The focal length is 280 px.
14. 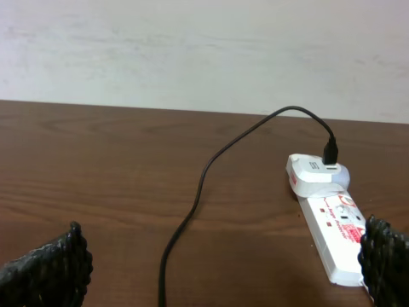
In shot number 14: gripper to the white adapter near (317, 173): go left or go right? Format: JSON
{"result": "right"}
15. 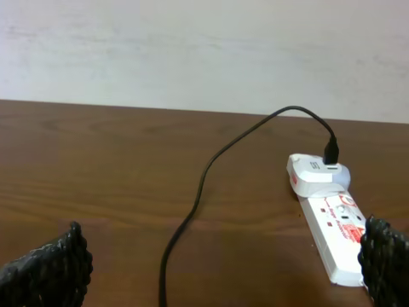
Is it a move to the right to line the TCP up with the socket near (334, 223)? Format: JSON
{"result": true}
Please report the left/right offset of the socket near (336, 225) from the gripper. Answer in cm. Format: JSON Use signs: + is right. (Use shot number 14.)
{"right_cm": 12.7}
